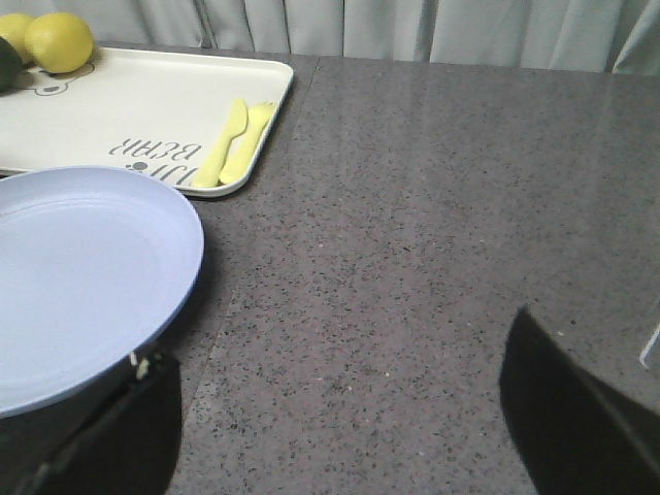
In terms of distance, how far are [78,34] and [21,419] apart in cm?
46.7

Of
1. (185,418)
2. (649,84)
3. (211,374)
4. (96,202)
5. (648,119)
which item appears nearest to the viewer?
(185,418)

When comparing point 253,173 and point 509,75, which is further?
point 509,75

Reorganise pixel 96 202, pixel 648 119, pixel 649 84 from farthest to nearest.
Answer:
pixel 649 84 → pixel 648 119 → pixel 96 202

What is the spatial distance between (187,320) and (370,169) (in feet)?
0.743

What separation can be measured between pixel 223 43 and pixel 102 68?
0.158m

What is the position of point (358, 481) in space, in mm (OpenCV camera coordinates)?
(17, 129, 270)

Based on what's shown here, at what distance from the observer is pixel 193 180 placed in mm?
453

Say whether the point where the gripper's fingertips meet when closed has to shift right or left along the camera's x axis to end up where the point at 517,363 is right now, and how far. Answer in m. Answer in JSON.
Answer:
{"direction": "right", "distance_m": 0.037}

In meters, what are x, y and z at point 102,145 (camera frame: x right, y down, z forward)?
(-0.220, -0.088, 0.503)

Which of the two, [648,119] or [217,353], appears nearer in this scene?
[217,353]

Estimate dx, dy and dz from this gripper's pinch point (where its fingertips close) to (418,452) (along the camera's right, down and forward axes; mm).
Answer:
(47, 87, 165)

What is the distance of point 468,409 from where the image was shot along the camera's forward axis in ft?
0.985

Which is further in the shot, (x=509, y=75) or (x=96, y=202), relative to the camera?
(x=509, y=75)

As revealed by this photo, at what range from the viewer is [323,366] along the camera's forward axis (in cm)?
32.0

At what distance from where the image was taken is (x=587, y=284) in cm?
37.5

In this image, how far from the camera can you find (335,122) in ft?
1.798

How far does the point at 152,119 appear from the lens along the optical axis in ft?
1.780

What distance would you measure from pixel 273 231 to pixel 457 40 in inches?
15.26

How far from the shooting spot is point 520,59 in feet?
2.129

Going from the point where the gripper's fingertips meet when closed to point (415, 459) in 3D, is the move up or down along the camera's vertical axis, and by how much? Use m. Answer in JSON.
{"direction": "down", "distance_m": 0.090}

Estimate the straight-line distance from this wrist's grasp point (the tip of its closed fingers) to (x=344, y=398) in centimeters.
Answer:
19.9

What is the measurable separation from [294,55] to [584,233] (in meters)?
0.432

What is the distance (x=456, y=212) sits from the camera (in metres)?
0.435

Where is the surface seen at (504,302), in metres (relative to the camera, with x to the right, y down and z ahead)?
(0.126, 0.047, 0.361)

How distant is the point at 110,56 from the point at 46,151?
21.3cm

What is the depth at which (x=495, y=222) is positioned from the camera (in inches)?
16.78
